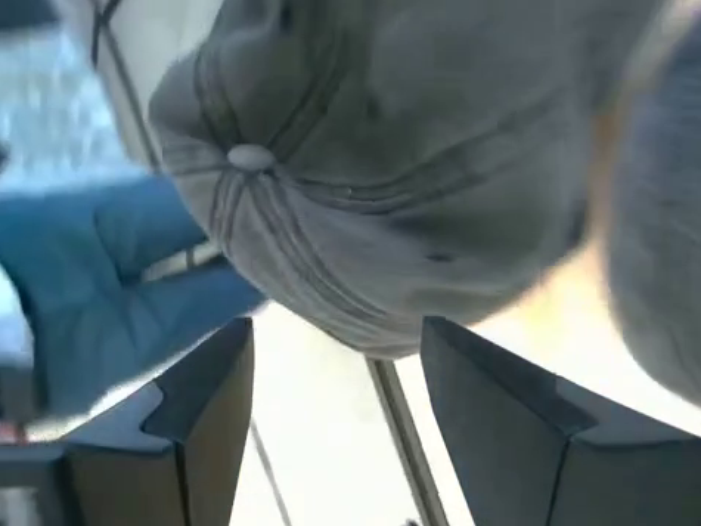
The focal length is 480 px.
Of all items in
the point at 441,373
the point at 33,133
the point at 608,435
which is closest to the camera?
the point at 608,435

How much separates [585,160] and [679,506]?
0.423 ft

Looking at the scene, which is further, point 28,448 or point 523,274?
point 523,274

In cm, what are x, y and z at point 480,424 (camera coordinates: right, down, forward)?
(2.1, 2.7, 8.2)

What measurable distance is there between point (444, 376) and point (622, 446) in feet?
0.133

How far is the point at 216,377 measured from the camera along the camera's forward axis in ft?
0.238

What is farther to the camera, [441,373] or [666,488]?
[441,373]

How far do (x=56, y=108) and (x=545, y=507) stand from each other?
223.4 cm

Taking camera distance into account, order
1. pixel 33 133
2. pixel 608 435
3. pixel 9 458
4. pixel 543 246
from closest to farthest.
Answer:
1. pixel 9 458
2. pixel 608 435
3. pixel 543 246
4. pixel 33 133

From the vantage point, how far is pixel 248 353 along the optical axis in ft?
0.298

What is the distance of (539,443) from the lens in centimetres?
6.7

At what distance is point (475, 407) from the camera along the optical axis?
0.083 meters

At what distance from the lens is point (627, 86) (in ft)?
0.484

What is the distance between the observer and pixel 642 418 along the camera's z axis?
0.217 ft

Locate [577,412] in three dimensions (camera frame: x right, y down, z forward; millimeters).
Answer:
(30, 20, 67)

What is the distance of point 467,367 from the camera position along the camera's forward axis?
0.085m

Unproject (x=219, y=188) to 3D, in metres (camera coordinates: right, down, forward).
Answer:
(-0.052, -0.029, 0.186)

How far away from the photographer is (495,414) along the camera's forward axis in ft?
0.253

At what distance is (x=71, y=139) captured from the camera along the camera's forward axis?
1844 millimetres

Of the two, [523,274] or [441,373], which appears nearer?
[441,373]

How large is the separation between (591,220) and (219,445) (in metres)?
0.135

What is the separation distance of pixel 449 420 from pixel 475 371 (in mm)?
16
